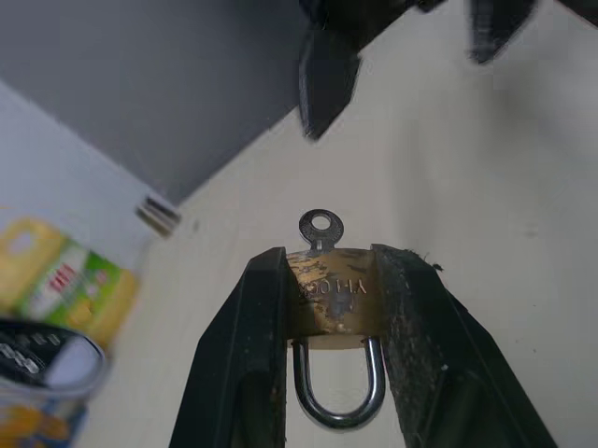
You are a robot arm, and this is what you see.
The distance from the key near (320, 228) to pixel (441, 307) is 5.6 centimeters.
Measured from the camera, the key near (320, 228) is 11.7 centimeters away.
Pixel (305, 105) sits 14.6 centimeters from the camera.
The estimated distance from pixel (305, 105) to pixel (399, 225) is 13.0 centimeters.
